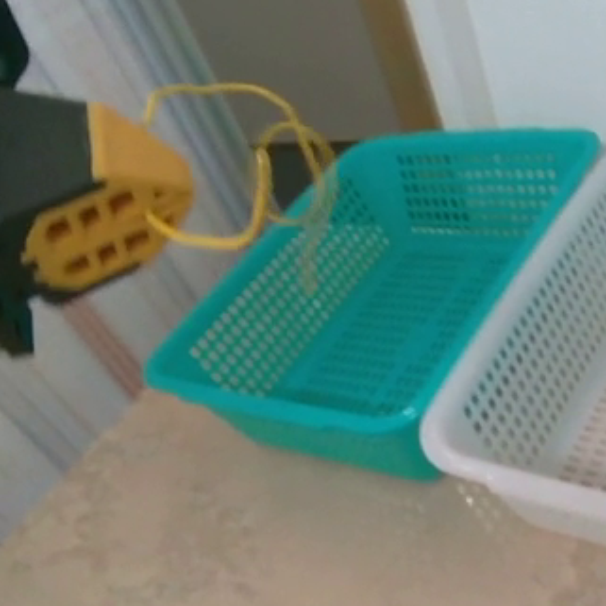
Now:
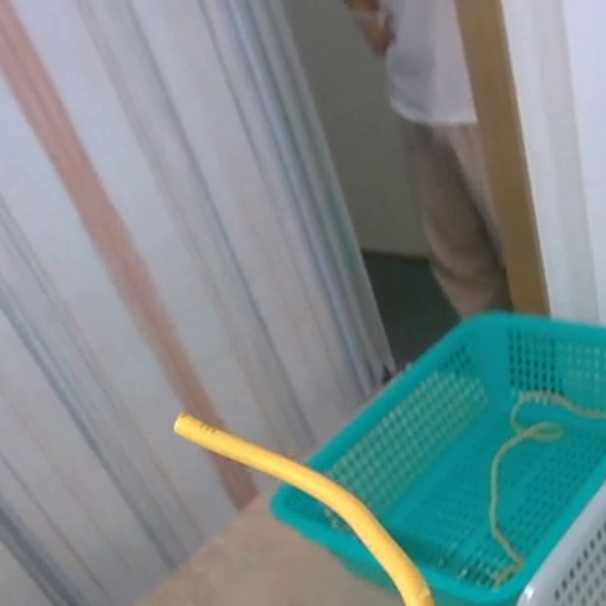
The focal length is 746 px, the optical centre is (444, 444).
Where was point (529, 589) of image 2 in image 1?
[431, 407]
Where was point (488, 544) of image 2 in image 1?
[400, 387]
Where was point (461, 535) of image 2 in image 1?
[371, 382]
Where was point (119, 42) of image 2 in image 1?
out of view
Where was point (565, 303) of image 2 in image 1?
[459, 119]
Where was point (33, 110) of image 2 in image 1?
out of view
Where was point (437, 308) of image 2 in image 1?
hidden
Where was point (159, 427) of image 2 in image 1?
hidden
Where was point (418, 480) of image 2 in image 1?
[319, 334]
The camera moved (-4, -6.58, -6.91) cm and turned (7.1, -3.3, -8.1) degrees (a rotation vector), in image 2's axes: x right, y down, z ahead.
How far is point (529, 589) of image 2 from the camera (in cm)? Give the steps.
In image 1: (431, 407)
Lens distortion: small
Corrected for the turn = (431, 407) rotated by (-7.1, 3.3, 8.1) degrees = (473, 501)
Disparity in y = 501 - 589 = -88 px
Pixels from centre = 501 - 444 = 57 px
Depth = (focal length · move down - pixels from centre · move ahead) / disparity = (746 · (-6.58) - 57 · (-6.91)) / (-88) = (-4908.68 - (-393.87)) / (-88) = -4514.81 / (-88) = 51.3 cm
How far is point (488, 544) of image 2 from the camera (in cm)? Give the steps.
In image 1: (400, 387)
Lens distortion: small
Corrected for the turn = (400, 387) rotated by (-7.1, 3.3, 8.1) degrees = (445, 477)
Disparity in y = 477 - 544 = -67 px
Pixels from centre = 477 - 444 = 33 px
Depth = (focal length · move down - pixels from centre · move ahead) / disparity = (746 · (-6.58) - 33 · (-6.91)) / (-67) = (-4908.68 - (-228.03)) / (-67) = -4680.65 / (-67) = 69.9 cm
